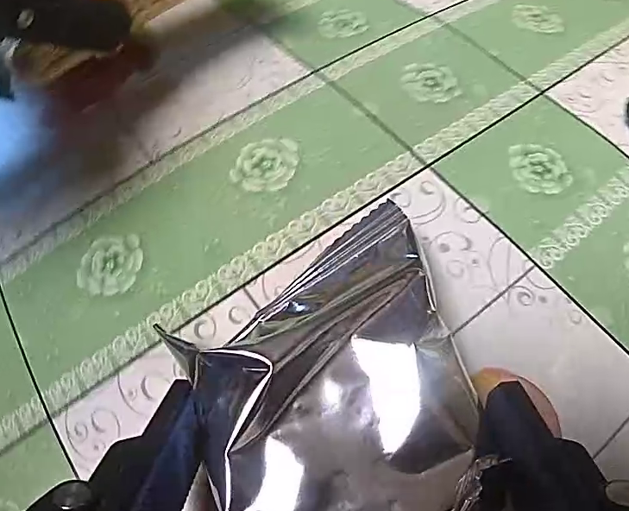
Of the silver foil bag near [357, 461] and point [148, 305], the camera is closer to the silver foil bag near [357, 461].
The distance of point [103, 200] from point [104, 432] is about 3.1 in.
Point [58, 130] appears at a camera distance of 7.5 in.
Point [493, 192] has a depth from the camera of 6.1 in.
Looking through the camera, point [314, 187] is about 6.3 in away.
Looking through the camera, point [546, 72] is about 7.1 in away.
